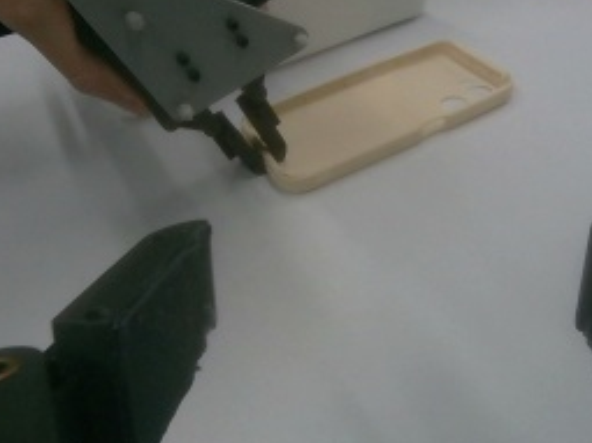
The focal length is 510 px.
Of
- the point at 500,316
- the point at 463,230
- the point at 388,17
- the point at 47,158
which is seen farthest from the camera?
the point at 388,17

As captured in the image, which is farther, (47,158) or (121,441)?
(47,158)

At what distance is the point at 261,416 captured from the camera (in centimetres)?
20.0

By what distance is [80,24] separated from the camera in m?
0.21

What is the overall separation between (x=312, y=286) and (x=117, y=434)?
0.17 m

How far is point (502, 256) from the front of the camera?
23.1cm

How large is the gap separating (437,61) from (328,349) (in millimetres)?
239

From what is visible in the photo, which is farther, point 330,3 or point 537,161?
point 330,3

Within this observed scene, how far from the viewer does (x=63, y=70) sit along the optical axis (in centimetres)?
22.9

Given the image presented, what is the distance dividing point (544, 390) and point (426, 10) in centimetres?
33.5

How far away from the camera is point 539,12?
0.39 metres

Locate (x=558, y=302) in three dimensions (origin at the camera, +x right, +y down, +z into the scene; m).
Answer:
(0.115, 0.036, 0.210)

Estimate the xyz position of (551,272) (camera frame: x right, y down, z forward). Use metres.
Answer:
(0.118, 0.024, 0.221)

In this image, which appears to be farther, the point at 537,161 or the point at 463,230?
the point at 537,161

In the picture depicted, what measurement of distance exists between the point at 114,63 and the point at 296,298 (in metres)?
0.13

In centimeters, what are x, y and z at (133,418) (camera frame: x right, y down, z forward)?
(-2.1, 2.6, 7.0)

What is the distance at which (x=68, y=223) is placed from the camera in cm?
29.8

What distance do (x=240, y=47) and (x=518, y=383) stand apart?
0.549ft

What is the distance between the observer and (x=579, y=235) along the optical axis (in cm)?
23.2

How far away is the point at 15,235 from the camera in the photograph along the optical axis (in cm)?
29.8

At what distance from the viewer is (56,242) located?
28.9cm

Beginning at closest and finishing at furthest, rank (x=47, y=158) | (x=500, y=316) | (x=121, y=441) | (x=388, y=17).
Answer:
1. (x=121, y=441)
2. (x=500, y=316)
3. (x=47, y=158)
4. (x=388, y=17)

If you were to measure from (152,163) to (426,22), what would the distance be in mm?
244
